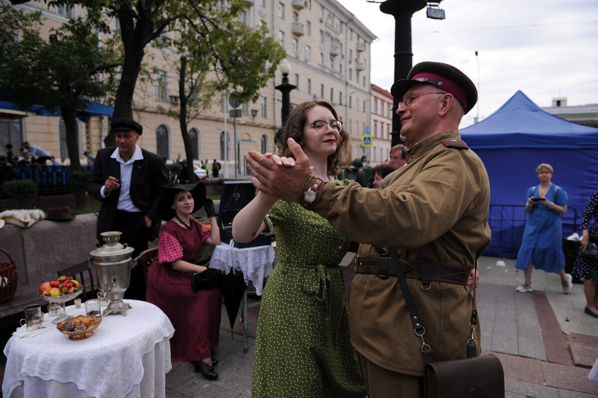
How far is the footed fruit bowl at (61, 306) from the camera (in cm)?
269.5
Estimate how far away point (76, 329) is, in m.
2.381
